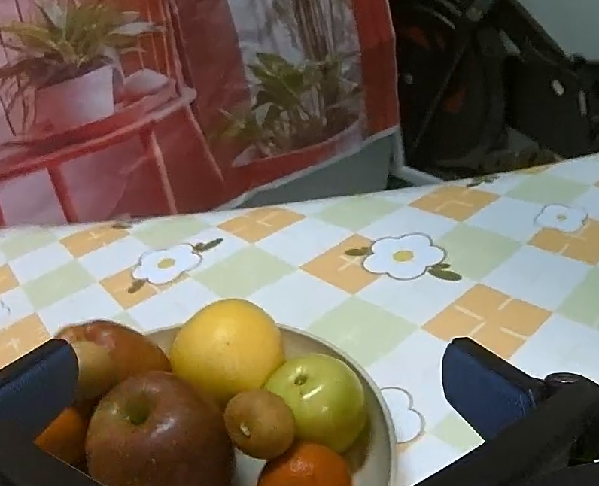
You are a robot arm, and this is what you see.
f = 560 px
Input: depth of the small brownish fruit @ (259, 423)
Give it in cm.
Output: 20.2 cm
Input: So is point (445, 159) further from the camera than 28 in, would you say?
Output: yes
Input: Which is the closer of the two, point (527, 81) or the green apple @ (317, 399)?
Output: the green apple @ (317, 399)
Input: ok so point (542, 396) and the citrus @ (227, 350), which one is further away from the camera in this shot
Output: the citrus @ (227, 350)
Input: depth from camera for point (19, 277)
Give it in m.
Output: 0.440 m
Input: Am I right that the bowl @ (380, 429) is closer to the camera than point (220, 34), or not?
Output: yes
